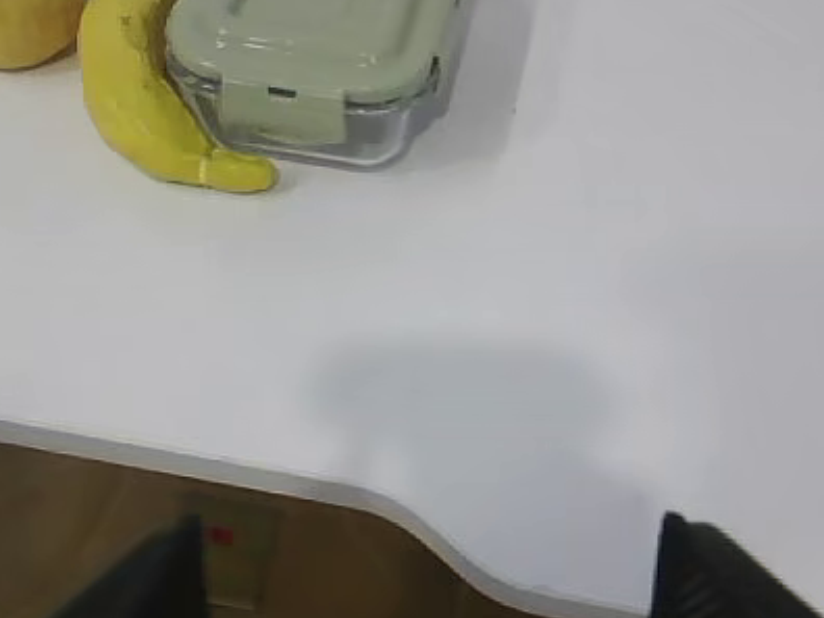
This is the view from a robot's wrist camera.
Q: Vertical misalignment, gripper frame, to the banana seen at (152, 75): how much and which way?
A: 0.7 inches up
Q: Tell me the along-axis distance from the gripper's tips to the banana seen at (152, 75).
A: about 12.2 inches
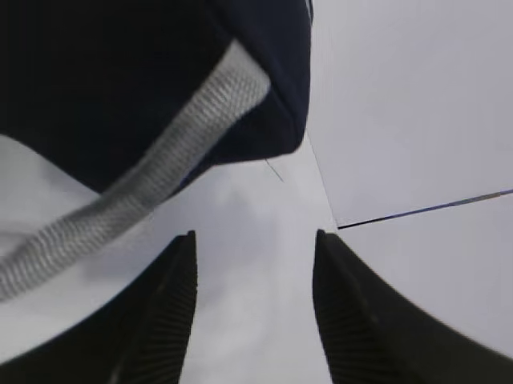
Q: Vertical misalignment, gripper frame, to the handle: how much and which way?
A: 0.6 inches up
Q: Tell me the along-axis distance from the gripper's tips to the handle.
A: about 0.7 inches
